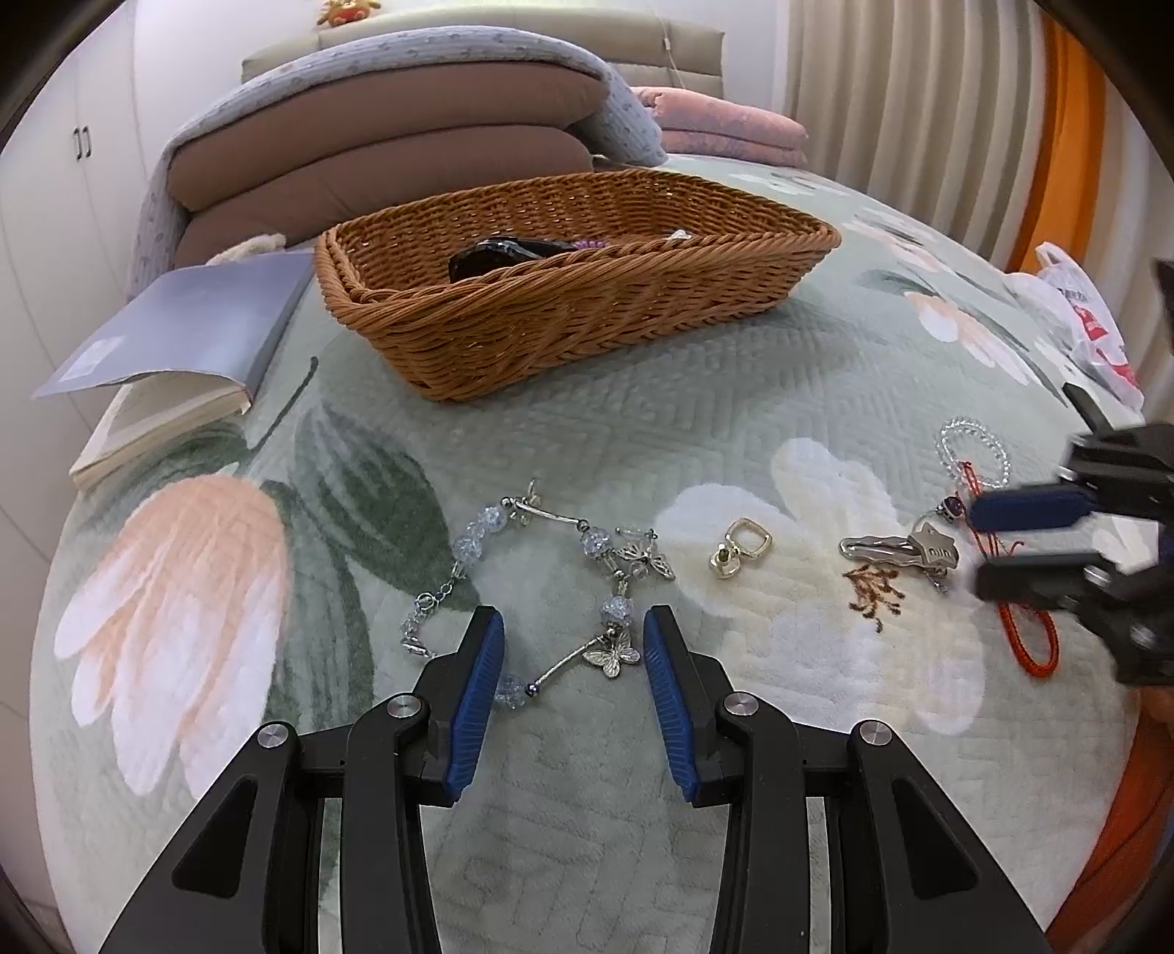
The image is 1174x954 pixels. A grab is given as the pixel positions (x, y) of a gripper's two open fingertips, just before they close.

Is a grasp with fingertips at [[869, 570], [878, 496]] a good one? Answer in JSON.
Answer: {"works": false, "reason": "slips"}

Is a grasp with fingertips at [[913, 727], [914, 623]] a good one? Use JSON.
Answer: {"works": false, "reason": "misses"}

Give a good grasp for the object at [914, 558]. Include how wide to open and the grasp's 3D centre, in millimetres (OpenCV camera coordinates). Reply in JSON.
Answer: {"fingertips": [[911, 509], [922, 594]], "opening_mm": 41, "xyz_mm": [130, 18, 138]}

